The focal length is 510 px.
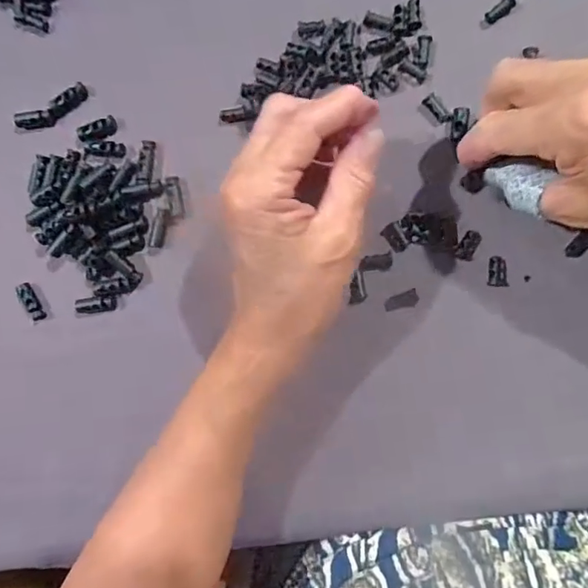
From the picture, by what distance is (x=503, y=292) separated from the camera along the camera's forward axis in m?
0.28

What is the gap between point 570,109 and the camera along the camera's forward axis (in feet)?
0.67

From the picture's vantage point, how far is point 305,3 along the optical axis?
25.96 inches

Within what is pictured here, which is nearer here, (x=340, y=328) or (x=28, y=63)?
(x=340, y=328)

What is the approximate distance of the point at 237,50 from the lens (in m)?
0.66

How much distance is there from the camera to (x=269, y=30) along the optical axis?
66.5cm

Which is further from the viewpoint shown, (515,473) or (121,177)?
(121,177)

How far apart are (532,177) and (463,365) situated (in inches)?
4.30

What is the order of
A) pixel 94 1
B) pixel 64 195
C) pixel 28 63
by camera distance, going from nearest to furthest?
pixel 64 195 < pixel 28 63 < pixel 94 1

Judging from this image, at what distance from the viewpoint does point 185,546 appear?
0.865ft

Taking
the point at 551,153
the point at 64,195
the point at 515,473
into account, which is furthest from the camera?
the point at 64,195

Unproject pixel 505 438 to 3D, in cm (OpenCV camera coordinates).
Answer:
(11.8, 8.1, 28.3)

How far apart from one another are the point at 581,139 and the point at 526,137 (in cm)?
2.5

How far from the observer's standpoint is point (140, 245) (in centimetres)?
31.7

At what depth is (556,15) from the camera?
607 millimetres

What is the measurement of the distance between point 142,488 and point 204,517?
0.04 metres

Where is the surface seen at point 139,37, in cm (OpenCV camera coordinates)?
(-18.3, -30.4, 59.9)

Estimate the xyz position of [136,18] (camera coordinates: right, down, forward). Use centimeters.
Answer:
(-18.5, -32.5, 59.6)

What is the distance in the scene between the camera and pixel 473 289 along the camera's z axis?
288 mm

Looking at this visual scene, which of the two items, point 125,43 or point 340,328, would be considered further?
point 125,43

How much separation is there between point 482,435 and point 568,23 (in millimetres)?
557

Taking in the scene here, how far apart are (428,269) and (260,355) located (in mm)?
116

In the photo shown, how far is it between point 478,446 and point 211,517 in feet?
0.50
